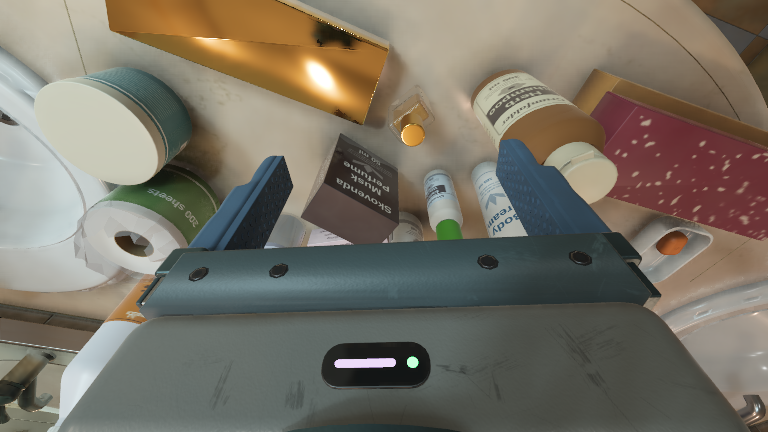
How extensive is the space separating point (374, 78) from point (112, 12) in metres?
0.226

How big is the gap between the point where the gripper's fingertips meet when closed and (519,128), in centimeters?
11.9

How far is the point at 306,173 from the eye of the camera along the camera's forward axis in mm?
398

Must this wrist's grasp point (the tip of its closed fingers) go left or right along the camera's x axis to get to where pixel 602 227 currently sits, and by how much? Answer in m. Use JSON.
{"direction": "right", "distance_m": 0.065}

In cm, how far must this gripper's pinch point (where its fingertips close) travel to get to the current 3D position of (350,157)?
18.1

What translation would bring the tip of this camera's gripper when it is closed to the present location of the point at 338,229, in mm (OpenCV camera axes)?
(-50, 41, 145)

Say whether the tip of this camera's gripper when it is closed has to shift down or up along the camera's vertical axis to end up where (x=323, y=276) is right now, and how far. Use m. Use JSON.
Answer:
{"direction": "down", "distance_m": 0.042}

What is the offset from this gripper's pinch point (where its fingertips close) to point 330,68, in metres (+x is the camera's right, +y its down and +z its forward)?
(-0.053, -0.108, 0.116)

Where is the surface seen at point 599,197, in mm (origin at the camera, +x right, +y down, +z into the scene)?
(132, -11, 185)

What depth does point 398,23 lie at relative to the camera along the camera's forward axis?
293mm

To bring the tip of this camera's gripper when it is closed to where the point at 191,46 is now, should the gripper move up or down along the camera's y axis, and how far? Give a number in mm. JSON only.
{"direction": "up", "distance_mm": 123}

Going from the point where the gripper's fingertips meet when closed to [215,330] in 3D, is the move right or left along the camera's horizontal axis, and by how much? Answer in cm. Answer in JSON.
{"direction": "left", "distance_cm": 3.8}

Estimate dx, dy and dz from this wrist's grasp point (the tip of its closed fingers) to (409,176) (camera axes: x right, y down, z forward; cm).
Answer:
(3.0, -2.4, 23.6)

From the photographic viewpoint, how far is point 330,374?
5.2 cm

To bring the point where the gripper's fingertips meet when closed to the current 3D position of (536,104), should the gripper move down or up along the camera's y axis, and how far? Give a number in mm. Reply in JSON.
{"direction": "up", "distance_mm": 58}

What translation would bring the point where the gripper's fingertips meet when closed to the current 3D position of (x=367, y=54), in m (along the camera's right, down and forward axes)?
(-0.018, -0.117, 0.109)

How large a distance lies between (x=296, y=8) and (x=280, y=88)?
0.069 meters

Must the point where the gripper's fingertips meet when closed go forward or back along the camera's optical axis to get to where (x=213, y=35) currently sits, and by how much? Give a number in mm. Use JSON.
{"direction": "forward", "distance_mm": 102}

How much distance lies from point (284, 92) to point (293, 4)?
7.3 centimetres

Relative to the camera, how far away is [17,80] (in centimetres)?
32.0
